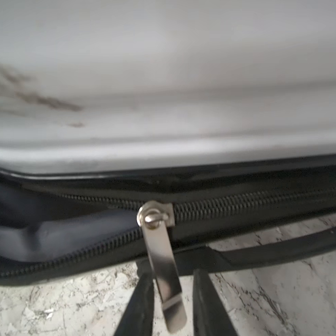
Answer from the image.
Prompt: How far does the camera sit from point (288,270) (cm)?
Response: around 20.7 centimeters

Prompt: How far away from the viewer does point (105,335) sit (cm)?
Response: around 18.8 centimeters

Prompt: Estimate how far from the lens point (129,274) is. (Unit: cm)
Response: around 20.2 centimeters

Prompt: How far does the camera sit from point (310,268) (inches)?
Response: around 8.2 inches

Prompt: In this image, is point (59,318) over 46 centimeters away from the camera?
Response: no

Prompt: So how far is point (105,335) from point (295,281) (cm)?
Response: around 16.5 centimeters

